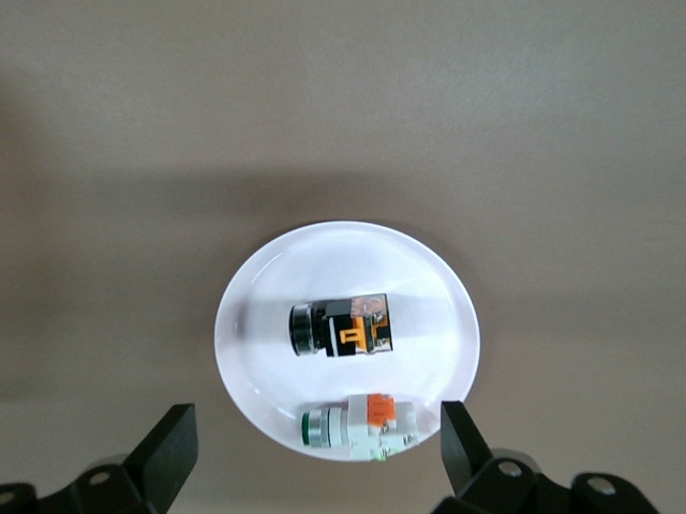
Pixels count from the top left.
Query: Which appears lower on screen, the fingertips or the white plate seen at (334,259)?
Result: the fingertips
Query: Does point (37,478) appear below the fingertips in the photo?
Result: yes
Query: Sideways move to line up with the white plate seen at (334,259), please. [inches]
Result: 0.2 inches right
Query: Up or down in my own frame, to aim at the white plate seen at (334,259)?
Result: up
